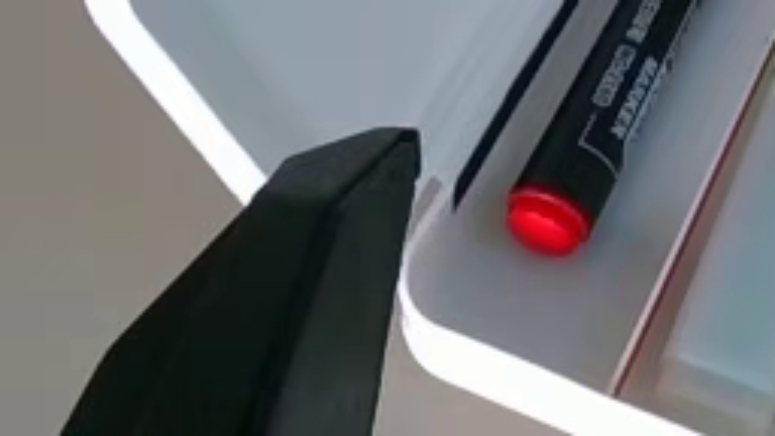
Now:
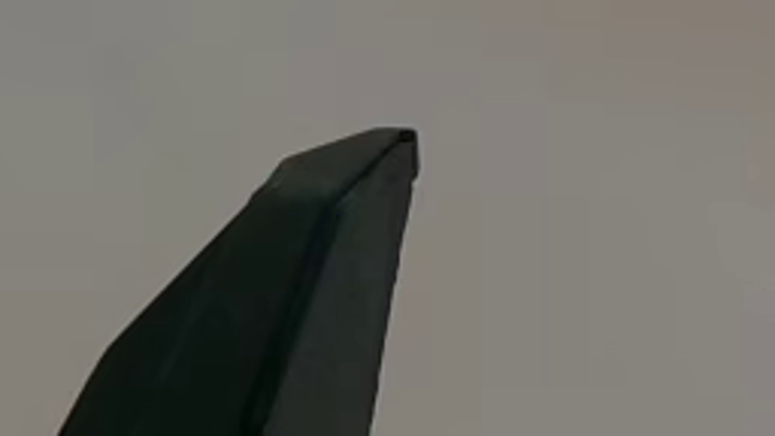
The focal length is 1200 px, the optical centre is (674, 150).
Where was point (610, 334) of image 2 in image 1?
out of view
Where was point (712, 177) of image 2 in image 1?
[34, 300]
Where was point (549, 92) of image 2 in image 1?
out of view
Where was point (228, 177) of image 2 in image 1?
out of view
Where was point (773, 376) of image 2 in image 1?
out of view
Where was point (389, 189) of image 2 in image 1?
on the gripper
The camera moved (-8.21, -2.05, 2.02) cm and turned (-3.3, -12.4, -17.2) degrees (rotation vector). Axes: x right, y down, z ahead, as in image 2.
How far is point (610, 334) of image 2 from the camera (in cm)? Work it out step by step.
Match in image 1: out of view, so can't triangulate
Depth by eye ≈ 21.9 cm
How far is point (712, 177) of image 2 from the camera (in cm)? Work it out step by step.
Match in image 1: (34, 300)
Lens distortion: small
Corrected for the turn = (34, 300) rotated by (3.3, 12.4, 17.2) degrees = (331, 79)
Shift in x = 331 − 712 = -381 px
Pixels from centre = 331 − 674 = -343 px
Depth = (focal length × move right − pixels from centre × move ahead) / shift = (1200 × (-8.21) − (-343) × 2.02) / (-381) = (-9852 − (-692.86)) / (-381) = -9159.14 / (-381) = 24.0 cm
